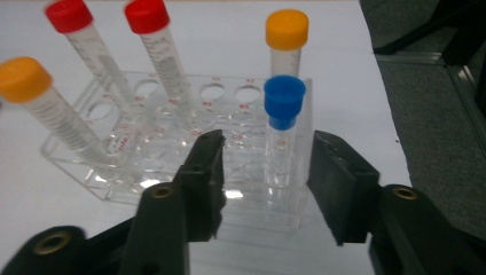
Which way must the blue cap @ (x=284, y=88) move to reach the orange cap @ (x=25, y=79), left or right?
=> left
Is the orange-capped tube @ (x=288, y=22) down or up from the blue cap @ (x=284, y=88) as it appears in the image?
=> up
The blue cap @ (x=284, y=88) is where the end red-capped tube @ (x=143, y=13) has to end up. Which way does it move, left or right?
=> right
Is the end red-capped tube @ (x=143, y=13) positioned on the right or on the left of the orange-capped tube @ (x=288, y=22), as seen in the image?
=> left
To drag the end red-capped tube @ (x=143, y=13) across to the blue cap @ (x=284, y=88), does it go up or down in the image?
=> down
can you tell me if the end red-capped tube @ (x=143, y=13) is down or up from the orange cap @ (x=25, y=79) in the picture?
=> up
